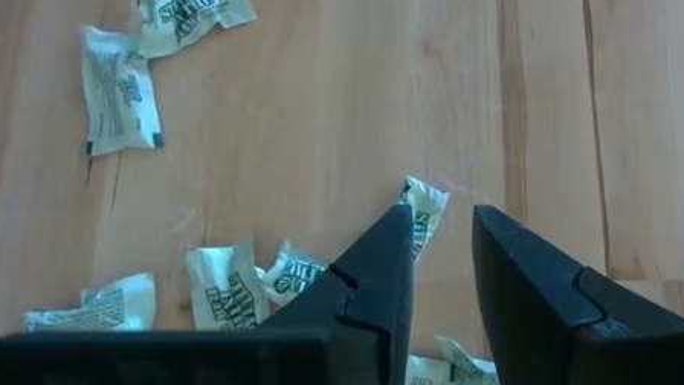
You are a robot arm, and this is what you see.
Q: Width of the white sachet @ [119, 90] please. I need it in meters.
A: ~0.030 meters
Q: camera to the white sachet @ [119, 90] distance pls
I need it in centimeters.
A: ~21.8 centimeters
